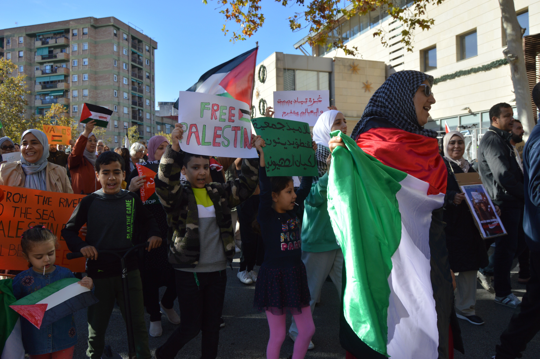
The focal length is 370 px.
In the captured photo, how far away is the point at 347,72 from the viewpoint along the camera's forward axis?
2256 centimetres

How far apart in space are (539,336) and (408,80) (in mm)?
3093

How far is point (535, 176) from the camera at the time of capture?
8.86ft

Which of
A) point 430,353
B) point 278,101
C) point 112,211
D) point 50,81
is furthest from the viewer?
point 50,81

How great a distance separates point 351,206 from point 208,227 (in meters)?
1.43

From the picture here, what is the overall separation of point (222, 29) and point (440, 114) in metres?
13.8

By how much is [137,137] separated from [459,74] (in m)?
54.7

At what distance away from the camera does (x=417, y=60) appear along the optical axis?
19.8 meters

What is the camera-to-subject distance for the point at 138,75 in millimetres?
78125

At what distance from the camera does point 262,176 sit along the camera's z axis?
3.01 metres

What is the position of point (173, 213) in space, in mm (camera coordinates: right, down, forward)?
(-773, 269, 2934)

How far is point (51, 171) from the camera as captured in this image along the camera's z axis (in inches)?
156

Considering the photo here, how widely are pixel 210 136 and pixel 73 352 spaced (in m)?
2.18

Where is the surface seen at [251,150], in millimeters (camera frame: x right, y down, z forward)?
(-157, -252, 3186)

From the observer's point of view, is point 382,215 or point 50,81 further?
point 50,81

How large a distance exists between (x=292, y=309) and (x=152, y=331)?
5.81 feet

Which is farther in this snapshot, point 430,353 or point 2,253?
point 2,253

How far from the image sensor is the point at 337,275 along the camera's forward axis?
344 centimetres

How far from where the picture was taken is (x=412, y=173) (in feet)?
7.02

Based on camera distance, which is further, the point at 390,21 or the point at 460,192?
the point at 390,21

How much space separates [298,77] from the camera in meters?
22.1

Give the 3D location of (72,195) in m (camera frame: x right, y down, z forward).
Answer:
(-1.86, 0.15, 3.46)

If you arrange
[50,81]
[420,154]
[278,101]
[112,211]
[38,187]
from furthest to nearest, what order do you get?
1. [50,81]
2. [278,101]
3. [38,187]
4. [112,211]
5. [420,154]
